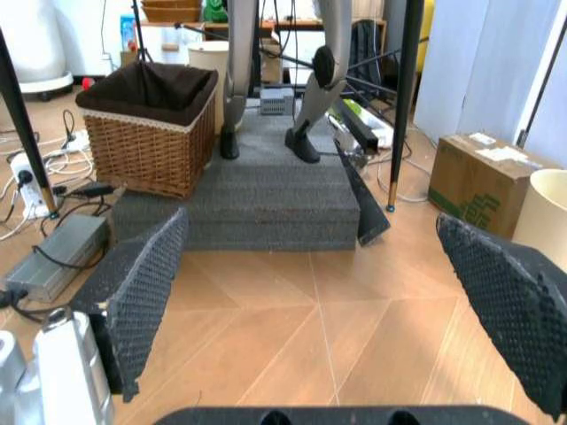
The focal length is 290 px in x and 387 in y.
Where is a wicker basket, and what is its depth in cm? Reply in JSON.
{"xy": [140, 154], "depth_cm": 85.3}
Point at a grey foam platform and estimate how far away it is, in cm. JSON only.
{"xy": [267, 199], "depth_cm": 91.8}
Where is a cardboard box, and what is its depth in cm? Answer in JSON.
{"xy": [481, 173], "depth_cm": 92.4}
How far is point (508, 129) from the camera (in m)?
1.075
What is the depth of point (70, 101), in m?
2.041
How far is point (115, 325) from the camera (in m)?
0.070
